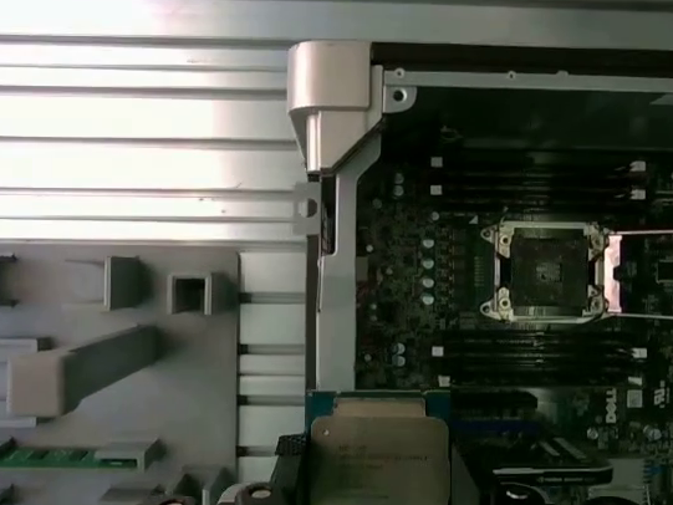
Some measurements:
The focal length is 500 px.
Q1. How far does point (249, 263) sit from point (635, 361)?
(A) 105 centimetres (B) 198 centimetres (C) 30 centimetres (D) 56 centimetres
A1. C

Q2. From where this photo was taken, how far away is point (249, 263)?
(A) 57 centimetres (B) 39 centimetres
A2. B

Q3. Tell me which of point (317, 198) and point (269, 82) sits nearer to the lens.
(A) point (269, 82) (B) point (317, 198)
A3. B

Q4. depth of point (635, 361)
(A) 50 centimetres (B) 25 centimetres (C) 35 centimetres
A4. C

Q5. Need depth of point (185, 320) from the camera.
(A) 80 centimetres (B) 38 centimetres (C) 18 centimetres (D) 8 centimetres
A5. B

Q6. Roughly how far is point (37, 449) from point (269, 82) in the actual scene?
(A) 15 centimetres (B) 157 centimetres (C) 33 centimetres (D) 72 centimetres
A6. C

